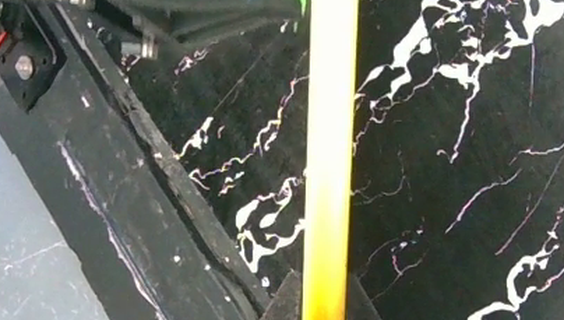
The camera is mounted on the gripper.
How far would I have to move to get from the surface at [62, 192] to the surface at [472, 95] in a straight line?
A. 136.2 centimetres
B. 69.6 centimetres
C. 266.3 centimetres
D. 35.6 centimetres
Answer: D. 35.6 centimetres
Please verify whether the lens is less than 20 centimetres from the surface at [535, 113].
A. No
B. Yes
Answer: A. No
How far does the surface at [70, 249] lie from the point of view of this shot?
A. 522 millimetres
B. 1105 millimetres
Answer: A. 522 millimetres
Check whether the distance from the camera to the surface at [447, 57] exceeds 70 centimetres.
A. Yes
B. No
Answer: B. No
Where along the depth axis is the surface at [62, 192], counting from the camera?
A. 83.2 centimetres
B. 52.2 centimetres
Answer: B. 52.2 centimetres
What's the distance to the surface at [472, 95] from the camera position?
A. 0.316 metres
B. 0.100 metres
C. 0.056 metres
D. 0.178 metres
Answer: A. 0.316 metres
